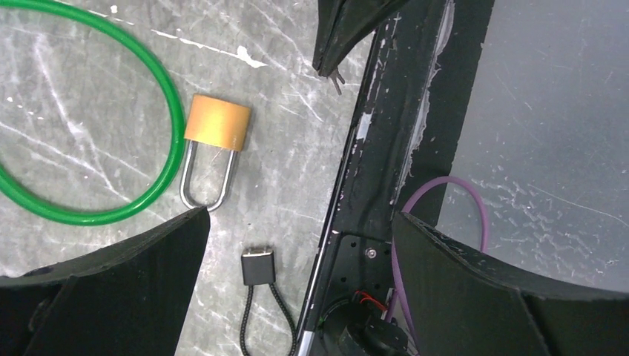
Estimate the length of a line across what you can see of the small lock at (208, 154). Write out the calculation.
Physical span ~ 4.9 cm
Edges: (186, 149), (234, 160)
Span in pixels = sqrt((234 - 186)**2 + (160 - 149)**2) = 49 px
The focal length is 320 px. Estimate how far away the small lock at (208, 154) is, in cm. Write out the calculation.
Distance from the camera = focal length * physical span / span in pixels = 320 * 4.9 / 49 = 32.0 cm
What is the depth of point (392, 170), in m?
0.359
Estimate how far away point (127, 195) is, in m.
0.318
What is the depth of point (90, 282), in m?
0.071
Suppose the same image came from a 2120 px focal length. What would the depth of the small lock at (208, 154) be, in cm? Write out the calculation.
Distance from the camera = focal length * physical span / span in pixels = 2120 * 4.9 / 49 = 212.0 cm
